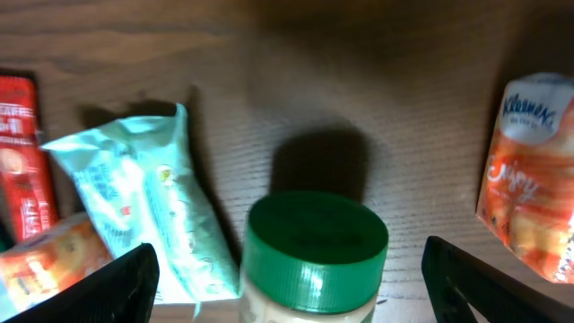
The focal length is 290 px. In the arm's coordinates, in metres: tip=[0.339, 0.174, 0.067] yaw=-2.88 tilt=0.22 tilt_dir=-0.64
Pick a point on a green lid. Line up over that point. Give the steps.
Green lid: pixel (317, 237)
Where the gripper would land: (295, 218)
Error right in the image ~ 0.010 m
Error up in the image ~ -0.005 m
Image right, in the arm's axes = (cos(yaw), sin(yaw)) = (cos(-2.88), sin(-2.88)) = (-0.966, -0.259)
Image up, in the arm's axes = (-sin(yaw), cos(yaw)) = (0.259, -0.966)
Move = error right * image right + error up * image up = 0.010 * (-0.966, -0.259) + (-0.005) * (0.259, -0.966) = (-0.011, 0.002) m
Goal = tip + move = (0.339, 0.174) + (-0.011, 0.002) = (0.328, 0.176) m
Length of the move = sqrt((-0.011)**2 + 0.002**2) = 0.011 m
Lined up before the move (within 0.02 m)? 0.011 < 0.02, so yes
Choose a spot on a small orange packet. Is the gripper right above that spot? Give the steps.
Small orange packet: pixel (525, 209)
Where the gripper would land: (295, 218)
Error right in the image ~ 0.095 m
Error up in the image ~ 0.008 m
Image right, in the arm's axes = (cos(yaw), sin(yaw)) = (cos(-2.88), sin(-2.88)) = (-0.966, -0.259)
Image up, in the arm's axes = (-sin(yaw), cos(yaw)) = (0.259, -0.966)
Move = error right * image right + error up * image up = 0.095 * (-0.966, -0.259) + 0.008 * (0.259, -0.966) = (-0.090, -0.032) m
Goal = tip + move = (0.339, 0.174) + (-0.090, -0.032) = (0.249, 0.142) m
Length of the move = sqrt((-0.090)**2 + (-0.032)**2) = 0.096 m
Lined up (within 0.02 m)? 0.096 >= 0.02, so no
